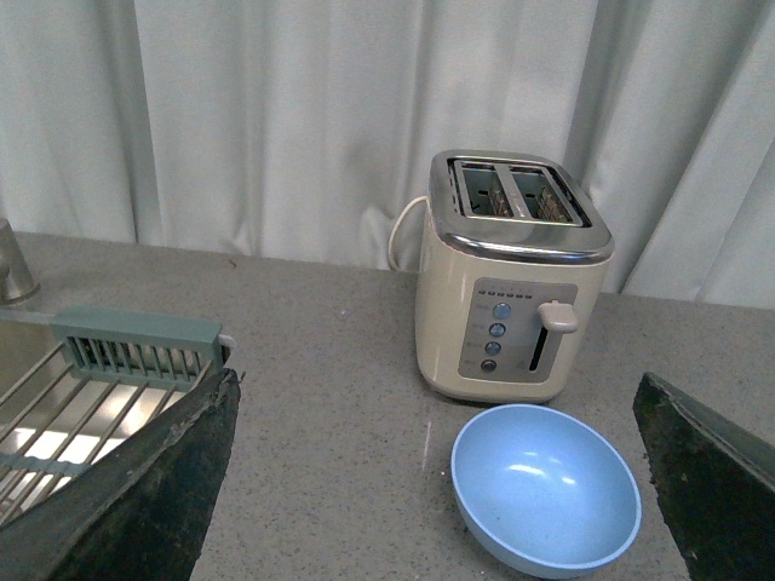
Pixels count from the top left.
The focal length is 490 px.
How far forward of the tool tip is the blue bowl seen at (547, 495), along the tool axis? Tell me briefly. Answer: 181 millimeters along the approach axis.
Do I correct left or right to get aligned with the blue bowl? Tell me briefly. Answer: Right, judging by the image.
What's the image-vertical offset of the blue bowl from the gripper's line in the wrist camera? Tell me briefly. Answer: 271 millimeters down in the wrist view.
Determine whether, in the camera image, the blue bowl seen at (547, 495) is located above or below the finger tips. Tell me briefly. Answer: In the camera image, the blue bowl seen at (547, 495) is below the finger tips.
